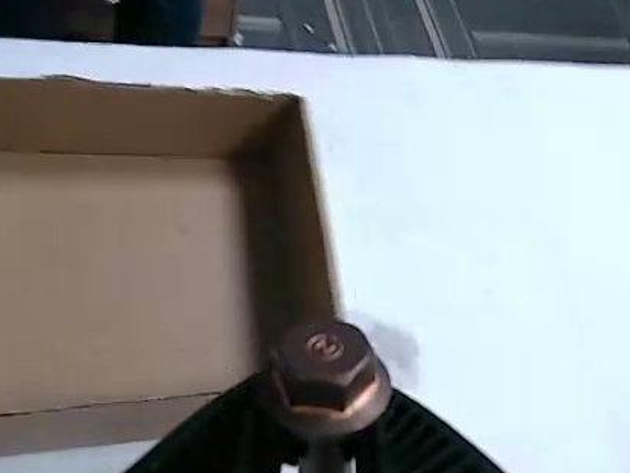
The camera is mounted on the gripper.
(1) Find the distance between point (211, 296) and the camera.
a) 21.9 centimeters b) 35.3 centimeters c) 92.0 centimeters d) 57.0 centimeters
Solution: b
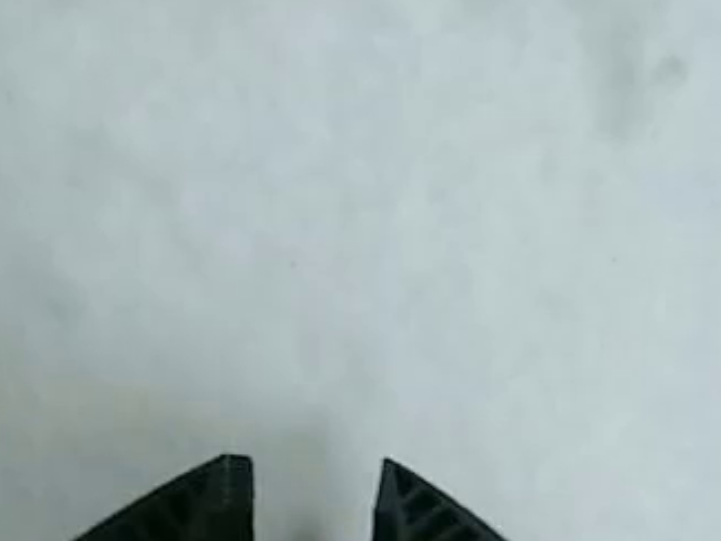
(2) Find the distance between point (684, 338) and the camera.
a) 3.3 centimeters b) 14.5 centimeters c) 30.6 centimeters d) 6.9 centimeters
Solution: b
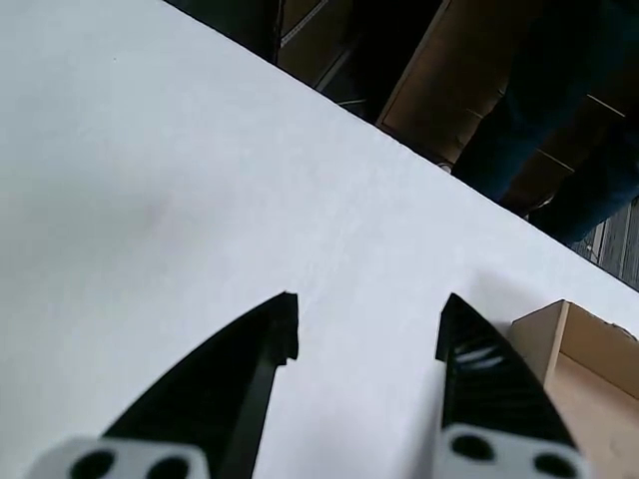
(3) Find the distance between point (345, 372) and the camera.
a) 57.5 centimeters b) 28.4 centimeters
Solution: b
